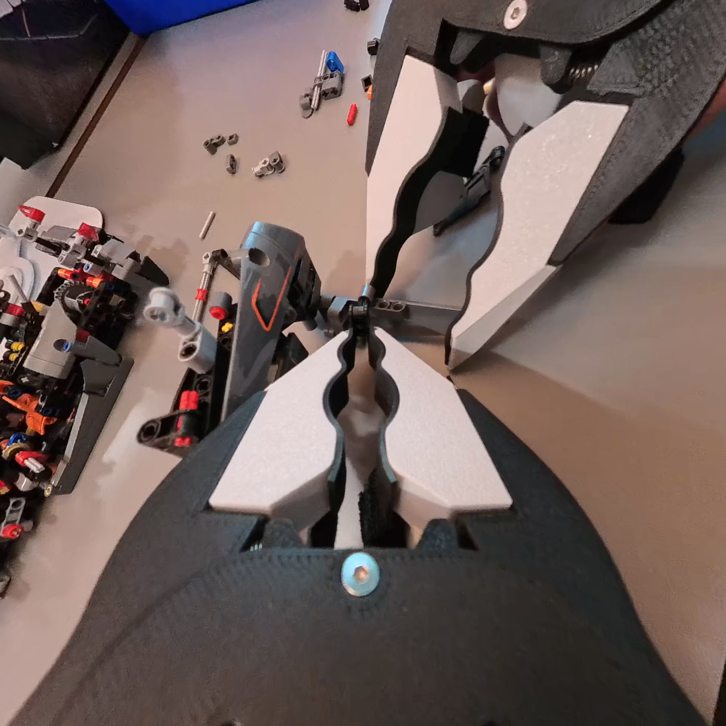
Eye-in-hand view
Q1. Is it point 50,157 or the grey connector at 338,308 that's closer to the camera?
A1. The grey connector at 338,308.

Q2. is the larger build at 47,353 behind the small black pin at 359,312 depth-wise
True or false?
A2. True.

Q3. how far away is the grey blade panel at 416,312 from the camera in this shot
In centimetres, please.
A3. Roughly 15.2 cm.

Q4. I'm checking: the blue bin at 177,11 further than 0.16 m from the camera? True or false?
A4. True.

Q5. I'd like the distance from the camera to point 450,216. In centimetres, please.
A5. Roughly 17.4 cm.

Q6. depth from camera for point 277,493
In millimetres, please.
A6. Roughly 65 mm.

